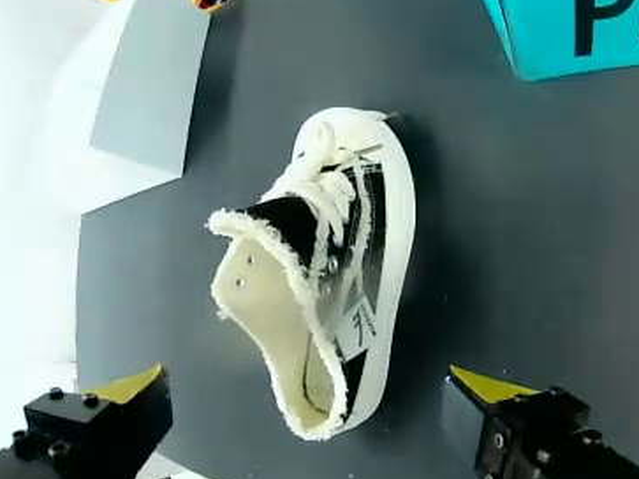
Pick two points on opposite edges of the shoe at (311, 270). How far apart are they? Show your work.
Physical span: about 12.9 cm
Edge pixels: (225, 254), (402, 287)
Span in pixels = sqrt((402 - 225)^2 + (287 - 254)^2) = 180 px
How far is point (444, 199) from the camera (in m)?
0.270
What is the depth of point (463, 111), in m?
0.269
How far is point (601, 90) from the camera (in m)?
0.201
